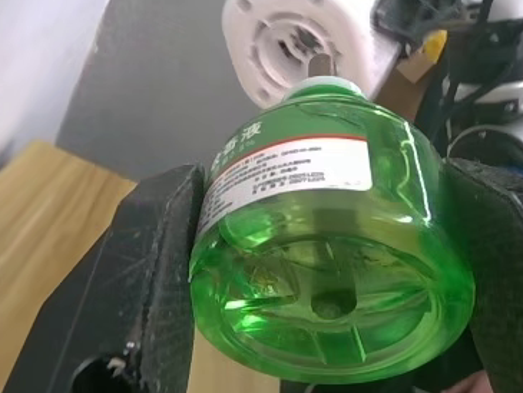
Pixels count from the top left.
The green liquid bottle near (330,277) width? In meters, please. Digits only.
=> 0.038
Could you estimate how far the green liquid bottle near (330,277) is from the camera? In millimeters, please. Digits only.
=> 84
